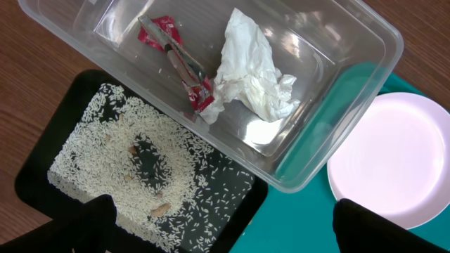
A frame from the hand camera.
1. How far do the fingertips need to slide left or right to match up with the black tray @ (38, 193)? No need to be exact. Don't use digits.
twenty-five centimetres left
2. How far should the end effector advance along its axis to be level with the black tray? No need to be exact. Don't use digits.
sixteen centimetres
